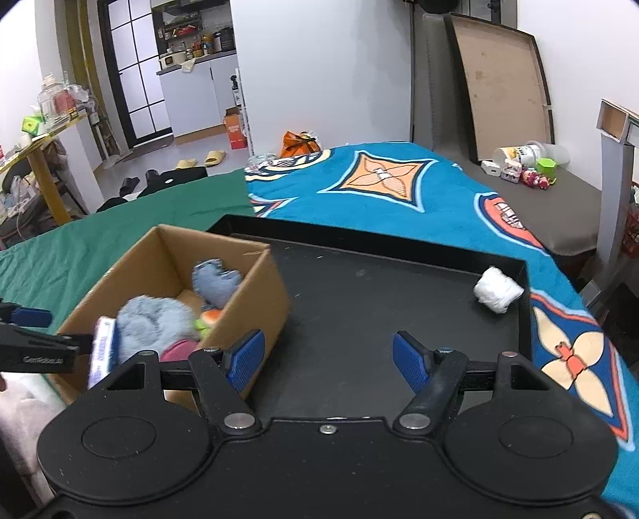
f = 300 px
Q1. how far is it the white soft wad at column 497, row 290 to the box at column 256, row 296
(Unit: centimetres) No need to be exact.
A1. 23

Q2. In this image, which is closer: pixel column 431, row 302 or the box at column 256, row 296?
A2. box at column 256, row 296

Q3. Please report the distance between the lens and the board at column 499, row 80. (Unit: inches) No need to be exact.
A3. 23

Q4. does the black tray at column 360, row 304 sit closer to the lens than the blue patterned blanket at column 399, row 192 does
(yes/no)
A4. yes

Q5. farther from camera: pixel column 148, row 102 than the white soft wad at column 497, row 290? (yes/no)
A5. yes

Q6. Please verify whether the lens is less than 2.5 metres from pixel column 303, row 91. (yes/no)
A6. yes

